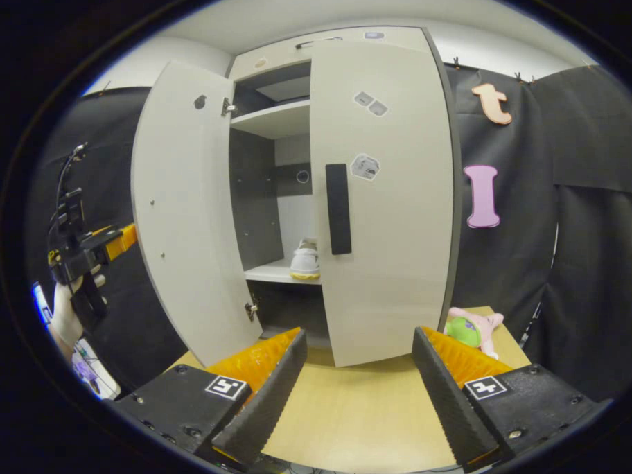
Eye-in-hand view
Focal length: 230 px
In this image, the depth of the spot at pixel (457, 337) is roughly 56.6 cm.
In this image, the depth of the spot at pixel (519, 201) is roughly 68.5 cm.
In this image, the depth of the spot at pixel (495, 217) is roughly 75.8 cm.
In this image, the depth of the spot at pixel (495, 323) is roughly 56.2 cm.
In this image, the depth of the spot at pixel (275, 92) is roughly 59.0 cm.
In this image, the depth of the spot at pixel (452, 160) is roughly 32.2 cm.
